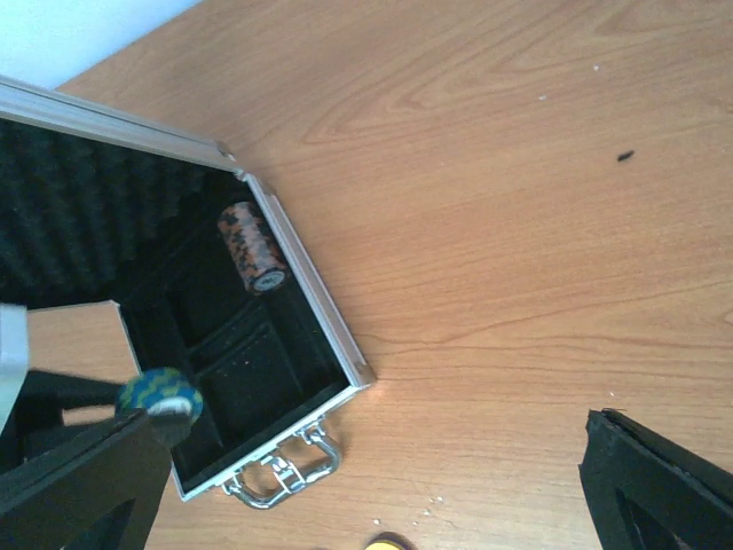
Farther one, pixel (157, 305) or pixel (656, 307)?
pixel (157, 305)
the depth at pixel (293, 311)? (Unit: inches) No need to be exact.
15 inches
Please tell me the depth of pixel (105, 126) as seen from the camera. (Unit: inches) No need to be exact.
11 inches
